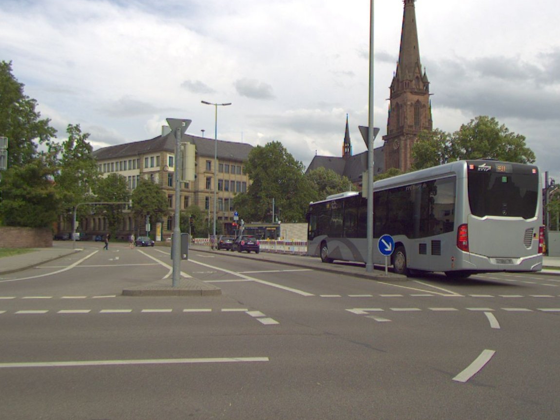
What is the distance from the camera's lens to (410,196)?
1639 cm

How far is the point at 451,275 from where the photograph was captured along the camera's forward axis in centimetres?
1459

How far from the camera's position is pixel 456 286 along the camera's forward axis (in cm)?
1157

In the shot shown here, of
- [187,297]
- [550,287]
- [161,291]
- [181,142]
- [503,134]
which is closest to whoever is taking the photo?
[187,297]

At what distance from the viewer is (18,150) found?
71885 millimetres

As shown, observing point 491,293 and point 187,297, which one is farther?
point 491,293

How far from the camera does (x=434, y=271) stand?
1599 centimetres

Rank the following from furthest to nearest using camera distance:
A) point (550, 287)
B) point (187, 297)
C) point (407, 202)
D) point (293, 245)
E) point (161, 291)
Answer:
point (293, 245) → point (407, 202) → point (550, 287) → point (161, 291) → point (187, 297)

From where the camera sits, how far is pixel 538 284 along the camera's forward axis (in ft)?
41.0

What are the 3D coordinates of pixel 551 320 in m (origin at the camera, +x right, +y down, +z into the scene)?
(4.16, 1.62, 7.46)

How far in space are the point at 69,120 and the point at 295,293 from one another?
6094 cm

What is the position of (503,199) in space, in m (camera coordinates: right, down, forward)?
(5.76, -0.26, 12.56)

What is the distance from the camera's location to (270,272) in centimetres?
1561

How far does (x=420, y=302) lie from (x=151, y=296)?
504 centimetres

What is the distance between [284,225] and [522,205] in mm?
40041

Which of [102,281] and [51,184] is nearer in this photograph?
[102,281]

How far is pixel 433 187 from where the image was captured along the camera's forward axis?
16546mm

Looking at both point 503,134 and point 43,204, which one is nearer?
point 43,204

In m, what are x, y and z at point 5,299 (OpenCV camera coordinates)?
(-5.01, 1.57, 8.64)

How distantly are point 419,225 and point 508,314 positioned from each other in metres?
6.26

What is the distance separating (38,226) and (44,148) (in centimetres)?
1003

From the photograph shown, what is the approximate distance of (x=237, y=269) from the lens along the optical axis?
16496 millimetres

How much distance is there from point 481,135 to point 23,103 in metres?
66.3
